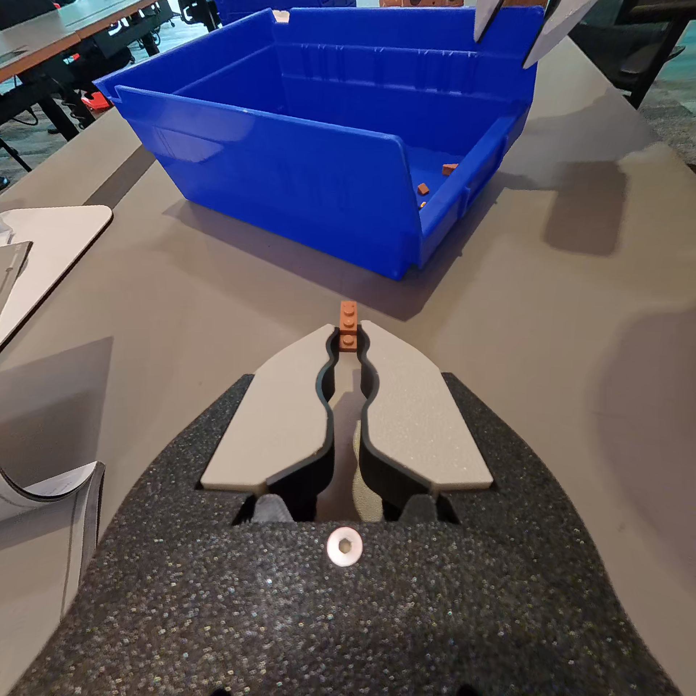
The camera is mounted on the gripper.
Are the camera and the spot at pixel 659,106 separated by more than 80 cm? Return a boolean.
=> True
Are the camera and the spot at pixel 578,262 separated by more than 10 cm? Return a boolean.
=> True
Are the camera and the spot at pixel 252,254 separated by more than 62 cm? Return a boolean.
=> False
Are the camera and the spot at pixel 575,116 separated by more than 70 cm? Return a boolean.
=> False
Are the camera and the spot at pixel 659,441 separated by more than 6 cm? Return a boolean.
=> True
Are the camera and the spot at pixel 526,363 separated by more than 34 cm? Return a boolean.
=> False
